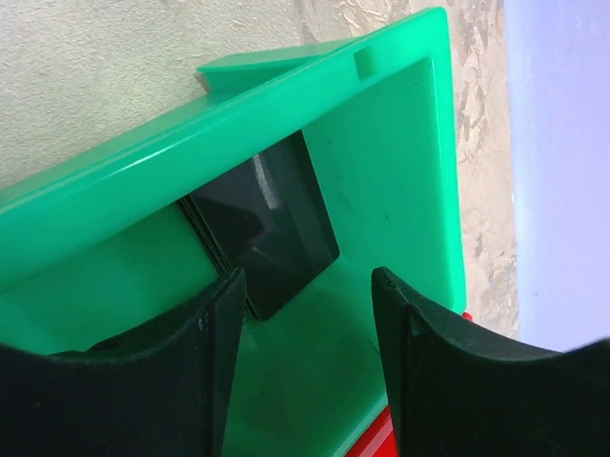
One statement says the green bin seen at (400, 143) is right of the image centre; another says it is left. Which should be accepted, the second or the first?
The first.
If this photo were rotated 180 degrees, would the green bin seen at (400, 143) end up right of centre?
No.
